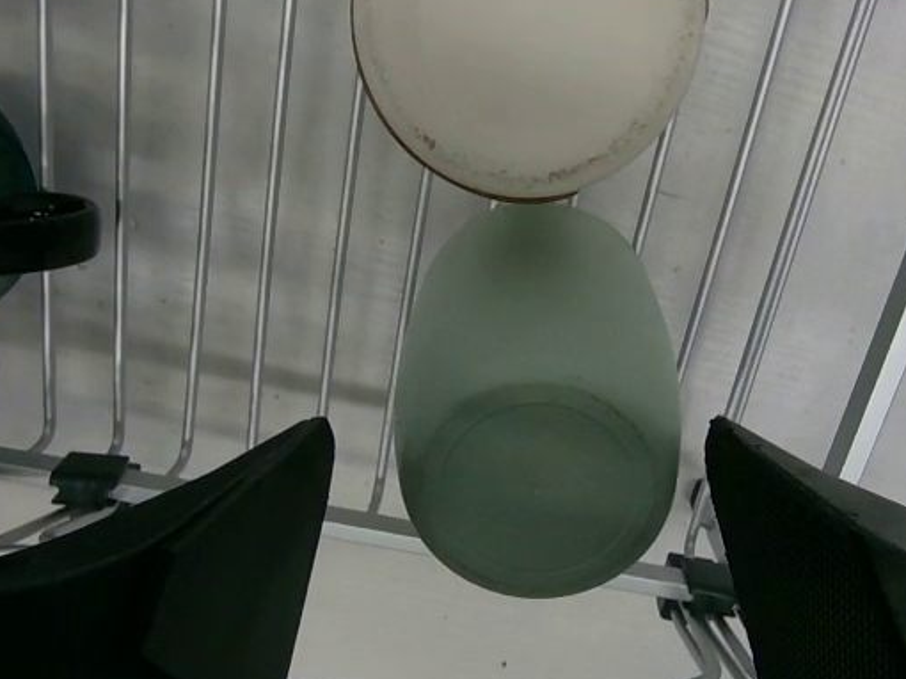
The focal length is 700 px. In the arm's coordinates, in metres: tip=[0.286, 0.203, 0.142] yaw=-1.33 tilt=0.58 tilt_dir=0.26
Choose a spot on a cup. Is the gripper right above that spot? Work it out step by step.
Cup: pixel (539, 388)
Going straight down, the gripper lands at: (513, 416)
Offset right in the image ≈ 0.005 m
Offset up in the image ≈ 0.013 m
Image right, in the arm's axes = (cos(yaw), sin(yaw)) = (cos(-1.33), sin(-1.33)) = (0.238, -0.971)
Image up, in the arm's axes = (-sin(yaw), cos(yaw)) = (0.971, 0.238)
Move = offset right * image right + offset up * image up = 0.005 * (0.238, -0.971) + 0.013 * (0.971, 0.238) = (0.014, -0.002) m
Goal = tip + move = (0.286, 0.203) + (0.014, -0.002) = (0.300, 0.201) m
Distance to move = sqrt(0.014^2 + (-0.002)^2) = 0.014 m
Lined up (within 0.02 m)? 0.014 < 0.02, so yes
